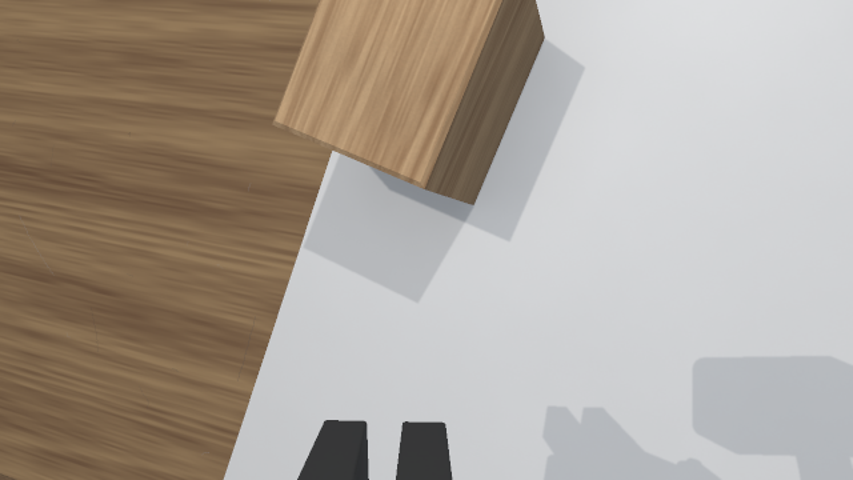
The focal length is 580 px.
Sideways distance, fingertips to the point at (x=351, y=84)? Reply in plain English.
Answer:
Taken left-right from the claw, the point at (x=351, y=84) is located 0.7 in left.
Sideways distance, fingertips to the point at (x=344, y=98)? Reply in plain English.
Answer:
Taken left-right from the claw, the point at (x=344, y=98) is located 0.8 in left.
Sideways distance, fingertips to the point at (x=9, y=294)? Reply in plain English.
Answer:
Taken left-right from the claw, the point at (x=9, y=294) is located 8.4 in left.
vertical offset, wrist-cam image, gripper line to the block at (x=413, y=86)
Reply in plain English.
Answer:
The up/down offset of the block at (x=413, y=86) from the tool axis, in the gripper's own frame, is 2.3 in up.
